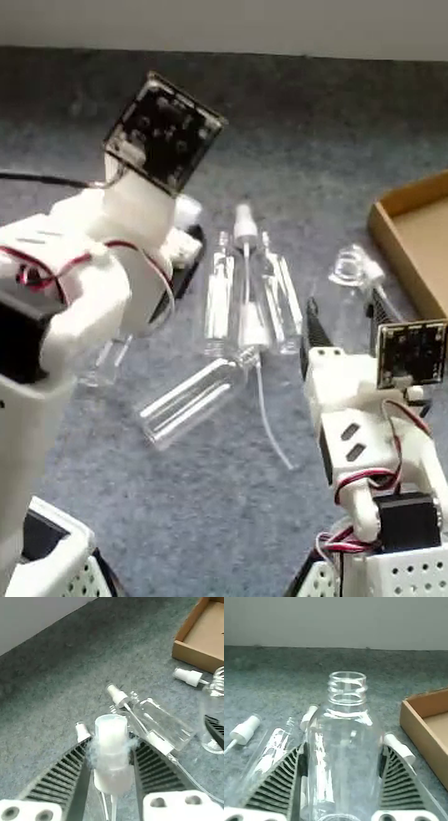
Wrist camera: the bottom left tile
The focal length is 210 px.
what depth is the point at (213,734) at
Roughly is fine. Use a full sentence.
The distance from the camera to the point at (213,734) is 0.20 m.

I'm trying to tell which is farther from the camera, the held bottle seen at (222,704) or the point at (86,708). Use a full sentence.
Out of the held bottle seen at (222,704) and the point at (86,708), the one further from the camera is the point at (86,708).

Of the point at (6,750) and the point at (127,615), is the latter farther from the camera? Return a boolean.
True

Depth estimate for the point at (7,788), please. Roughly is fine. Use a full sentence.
From where the picture was taken, the point at (7,788) is about 0.32 m away.

